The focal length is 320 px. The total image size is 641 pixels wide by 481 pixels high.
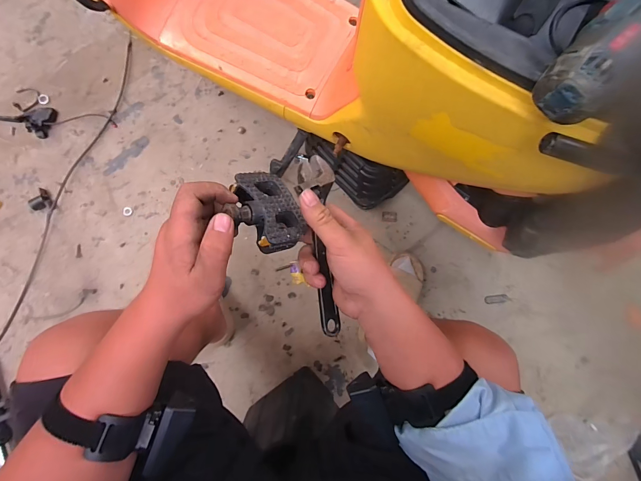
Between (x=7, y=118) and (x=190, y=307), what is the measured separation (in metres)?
1.026

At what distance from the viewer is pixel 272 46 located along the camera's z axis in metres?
0.639

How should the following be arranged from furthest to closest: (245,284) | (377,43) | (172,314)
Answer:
(245,284) > (377,43) > (172,314)

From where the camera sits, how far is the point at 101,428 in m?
0.273

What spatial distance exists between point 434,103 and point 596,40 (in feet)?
0.491

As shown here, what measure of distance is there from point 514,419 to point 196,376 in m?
0.401

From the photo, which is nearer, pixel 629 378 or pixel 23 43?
pixel 23 43

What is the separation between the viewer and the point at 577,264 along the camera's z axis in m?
0.986

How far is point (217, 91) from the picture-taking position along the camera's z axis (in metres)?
0.943

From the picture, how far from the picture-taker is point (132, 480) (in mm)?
318

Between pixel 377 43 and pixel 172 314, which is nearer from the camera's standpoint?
pixel 172 314

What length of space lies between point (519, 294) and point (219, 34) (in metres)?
1.097

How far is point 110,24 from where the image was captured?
93.7 cm

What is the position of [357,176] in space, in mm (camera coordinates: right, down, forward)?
(92, -158, 793)

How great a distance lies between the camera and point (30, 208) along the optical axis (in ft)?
2.817

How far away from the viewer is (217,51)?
635 millimetres

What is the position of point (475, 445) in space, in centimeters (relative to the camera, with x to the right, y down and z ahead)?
(13.8, 18.3, 28.6)

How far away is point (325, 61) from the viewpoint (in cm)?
63.0

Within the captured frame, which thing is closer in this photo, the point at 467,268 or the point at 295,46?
the point at 295,46

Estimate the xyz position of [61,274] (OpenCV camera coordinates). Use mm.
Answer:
(-688, 89, 852)

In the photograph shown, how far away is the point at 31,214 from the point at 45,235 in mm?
69

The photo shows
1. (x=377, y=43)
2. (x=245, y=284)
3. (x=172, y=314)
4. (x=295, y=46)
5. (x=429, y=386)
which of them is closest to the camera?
(x=172, y=314)

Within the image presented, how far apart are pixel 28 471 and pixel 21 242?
83.1 centimetres
